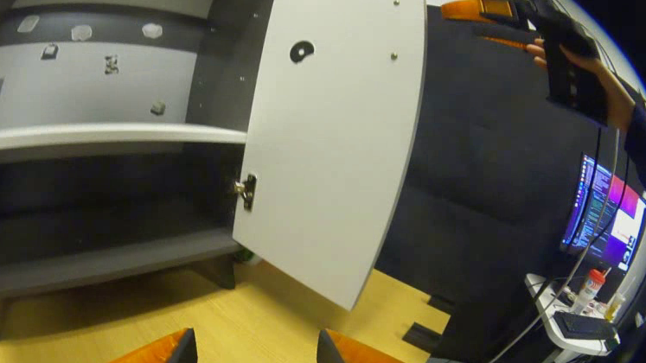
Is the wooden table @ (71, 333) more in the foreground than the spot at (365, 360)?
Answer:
no
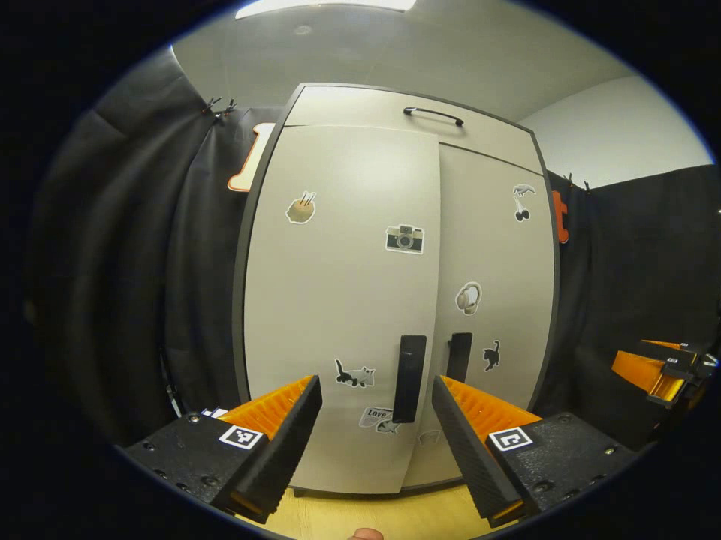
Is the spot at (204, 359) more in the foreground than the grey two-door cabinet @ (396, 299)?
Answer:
no
